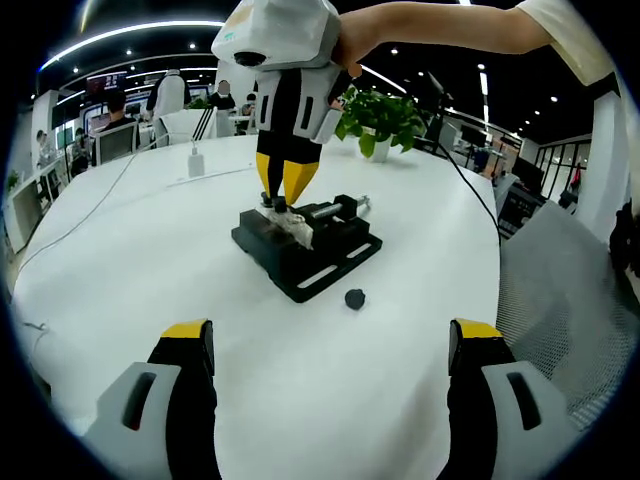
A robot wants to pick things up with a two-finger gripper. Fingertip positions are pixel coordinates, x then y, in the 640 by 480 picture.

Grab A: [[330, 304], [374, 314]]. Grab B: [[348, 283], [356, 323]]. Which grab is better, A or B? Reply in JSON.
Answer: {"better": "B", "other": "slips"}

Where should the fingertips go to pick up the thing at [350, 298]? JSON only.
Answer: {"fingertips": [[340, 307], [367, 297]]}

